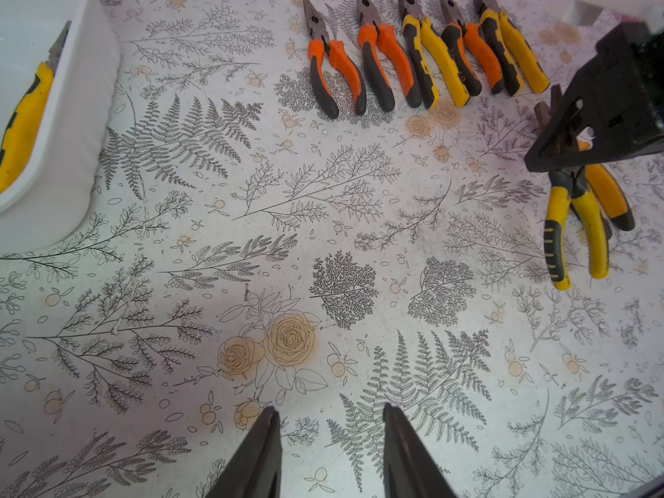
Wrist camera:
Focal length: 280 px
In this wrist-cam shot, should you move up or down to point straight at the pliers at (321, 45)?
Up
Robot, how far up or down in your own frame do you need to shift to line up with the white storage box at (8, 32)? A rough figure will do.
6 inches up
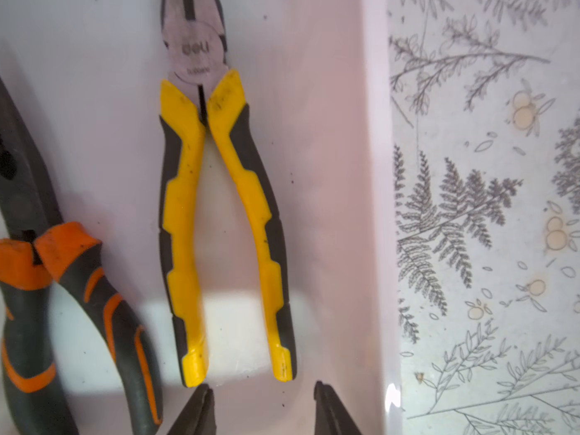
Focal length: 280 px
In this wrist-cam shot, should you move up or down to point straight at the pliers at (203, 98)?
Up
